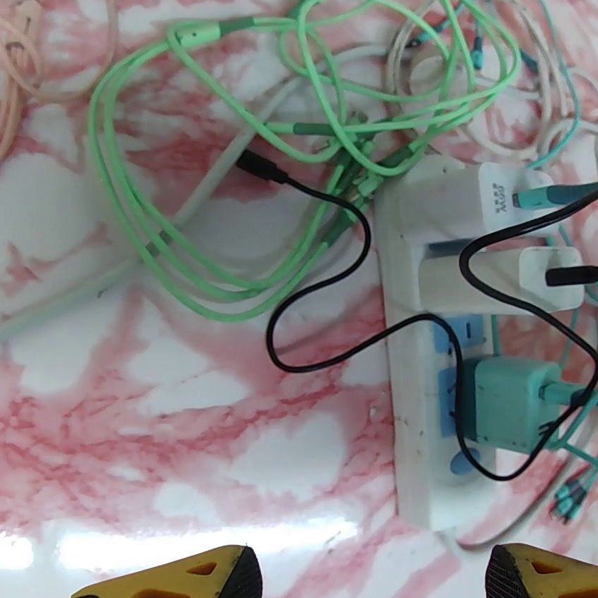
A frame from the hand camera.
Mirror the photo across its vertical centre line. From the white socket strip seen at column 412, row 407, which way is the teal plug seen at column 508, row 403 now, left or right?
left
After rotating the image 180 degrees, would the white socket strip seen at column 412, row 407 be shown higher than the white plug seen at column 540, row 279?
yes
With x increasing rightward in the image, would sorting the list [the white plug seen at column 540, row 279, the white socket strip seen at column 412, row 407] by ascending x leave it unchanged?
no
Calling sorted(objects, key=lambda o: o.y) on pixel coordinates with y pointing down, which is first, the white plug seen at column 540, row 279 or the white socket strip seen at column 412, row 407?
the white plug
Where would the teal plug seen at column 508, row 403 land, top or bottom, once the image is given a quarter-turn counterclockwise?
top
